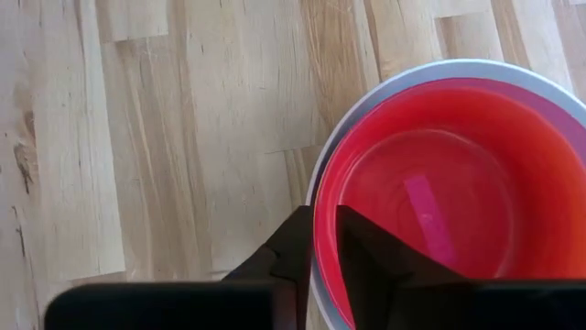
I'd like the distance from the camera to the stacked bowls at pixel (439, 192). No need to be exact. Depth: 15 cm.
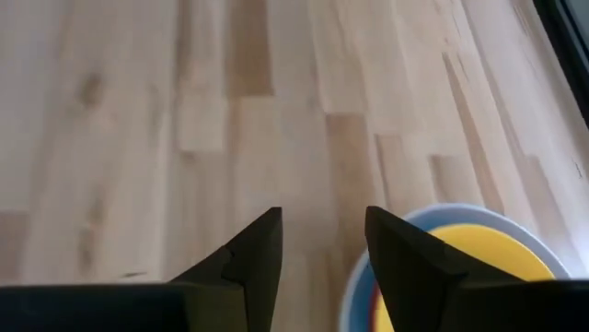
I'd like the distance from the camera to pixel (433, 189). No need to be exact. Depth: 26 cm.
